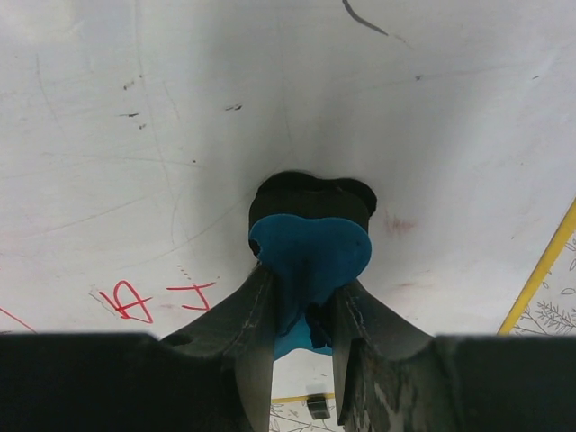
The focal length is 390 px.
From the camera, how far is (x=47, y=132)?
110mm

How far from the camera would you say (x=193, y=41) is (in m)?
0.10

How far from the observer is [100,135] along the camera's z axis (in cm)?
11.2

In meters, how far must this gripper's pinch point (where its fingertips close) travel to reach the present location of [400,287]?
0.05

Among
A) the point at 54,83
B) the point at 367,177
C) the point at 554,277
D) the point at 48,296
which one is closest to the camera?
the point at 54,83

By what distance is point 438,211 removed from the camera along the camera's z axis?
0.14m

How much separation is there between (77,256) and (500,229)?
6.31 inches

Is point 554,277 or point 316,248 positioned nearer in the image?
point 316,248

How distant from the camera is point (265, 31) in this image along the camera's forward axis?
0.304 ft

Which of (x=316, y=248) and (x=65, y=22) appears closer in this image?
(x=65, y=22)

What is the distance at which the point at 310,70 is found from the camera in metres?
0.10

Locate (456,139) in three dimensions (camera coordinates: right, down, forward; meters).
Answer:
(0.051, -0.023, 0.115)

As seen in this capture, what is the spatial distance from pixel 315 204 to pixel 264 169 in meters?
0.02

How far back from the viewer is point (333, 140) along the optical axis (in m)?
0.11

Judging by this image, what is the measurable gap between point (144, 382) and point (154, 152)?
9.0 cm

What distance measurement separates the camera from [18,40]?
0.306ft

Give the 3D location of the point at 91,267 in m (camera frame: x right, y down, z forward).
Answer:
(-0.075, 0.020, 0.153)

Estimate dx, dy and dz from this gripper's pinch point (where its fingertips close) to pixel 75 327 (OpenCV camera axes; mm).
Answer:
(-104, 32, 34)

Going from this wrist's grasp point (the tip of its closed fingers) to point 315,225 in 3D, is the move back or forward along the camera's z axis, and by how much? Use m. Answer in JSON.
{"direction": "back", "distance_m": 0.040}

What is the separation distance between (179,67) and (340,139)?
4.7 centimetres

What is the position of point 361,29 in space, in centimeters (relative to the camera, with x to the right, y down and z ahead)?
(1.7, -4.4, 9.1)

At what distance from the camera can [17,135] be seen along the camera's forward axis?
0.11 meters

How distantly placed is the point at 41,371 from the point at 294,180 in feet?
0.31

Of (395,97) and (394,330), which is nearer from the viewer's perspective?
(394,330)

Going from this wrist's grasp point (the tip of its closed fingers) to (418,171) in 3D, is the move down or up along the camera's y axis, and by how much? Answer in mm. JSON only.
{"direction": "up", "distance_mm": 33}

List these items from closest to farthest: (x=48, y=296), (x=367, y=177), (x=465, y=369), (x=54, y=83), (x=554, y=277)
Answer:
1. (x=465, y=369)
2. (x=54, y=83)
3. (x=367, y=177)
4. (x=48, y=296)
5. (x=554, y=277)

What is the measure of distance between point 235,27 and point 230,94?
0.02 meters
